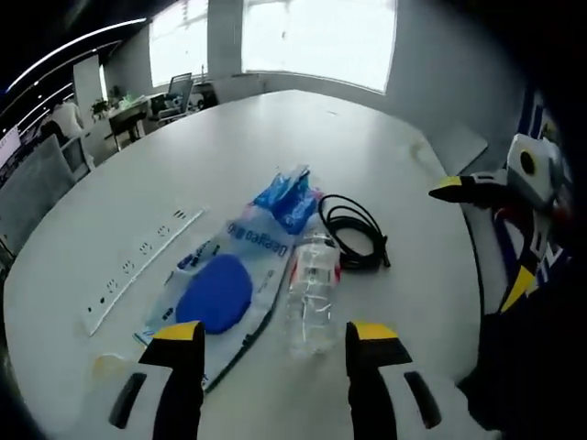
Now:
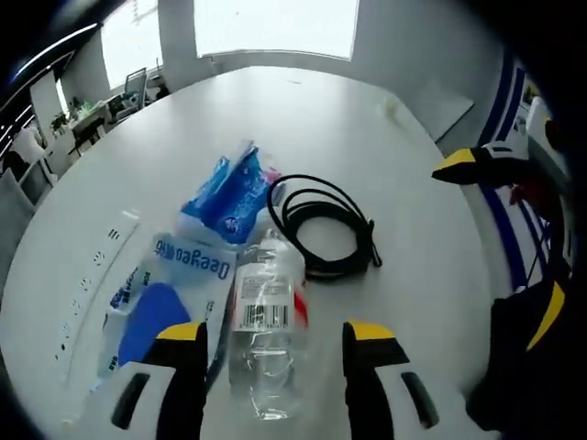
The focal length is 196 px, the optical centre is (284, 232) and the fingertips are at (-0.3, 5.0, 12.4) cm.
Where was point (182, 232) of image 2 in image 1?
[253, 220]
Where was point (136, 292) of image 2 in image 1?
[204, 259]
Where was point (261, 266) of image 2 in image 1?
[316, 245]
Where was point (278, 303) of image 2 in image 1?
[325, 268]
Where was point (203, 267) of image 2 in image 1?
[266, 246]
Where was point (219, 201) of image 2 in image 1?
[282, 204]
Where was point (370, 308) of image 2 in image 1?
[379, 295]
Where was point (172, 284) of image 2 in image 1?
[239, 256]
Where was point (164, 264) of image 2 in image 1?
[233, 241]
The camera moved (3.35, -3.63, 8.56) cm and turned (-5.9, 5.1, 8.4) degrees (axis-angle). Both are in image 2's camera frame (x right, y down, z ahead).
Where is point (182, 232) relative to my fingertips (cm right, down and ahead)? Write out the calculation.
Match in image 1: (253, 220)
Lens distortion: too large to triangulate
Depth ≈ 18.4 cm
Right of the camera ≈ -10.6 cm
Down from the camera ≈ 0.0 cm
Offset = (right, down, depth) - fingertips = (-10.6, 0.0, 18.4) - (-0.3, 5.0, 12.4) = (-10.3, -5.0, 6.0) cm
Is that point where the fingertips would close? no
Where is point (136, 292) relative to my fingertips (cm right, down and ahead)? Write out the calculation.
Match in image 1: (204, 259)
Lens distortion: too large to triangulate
Depth ≈ 16.3 cm
Right of the camera ≈ -16.4 cm
Down from the camera ≈ 6.7 cm
Offset = (right, down, depth) - fingertips = (-16.4, 6.7, 16.3) - (-0.3, 5.0, 12.4) = (-16.1, 1.7, 3.9) cm
Is that point where the fingertips would close? no
